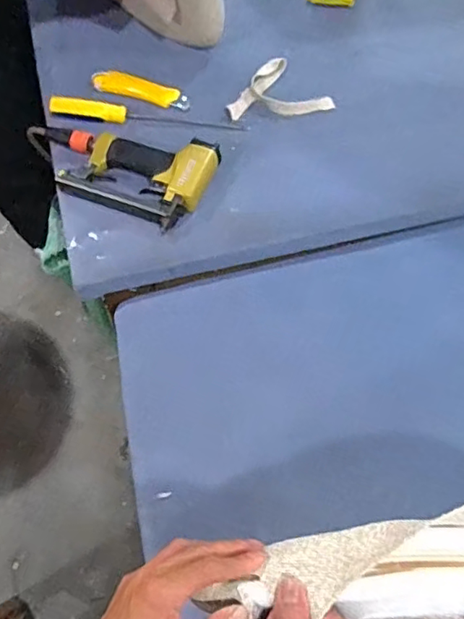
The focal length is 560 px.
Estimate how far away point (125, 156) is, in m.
0.755
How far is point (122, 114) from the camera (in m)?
0.810
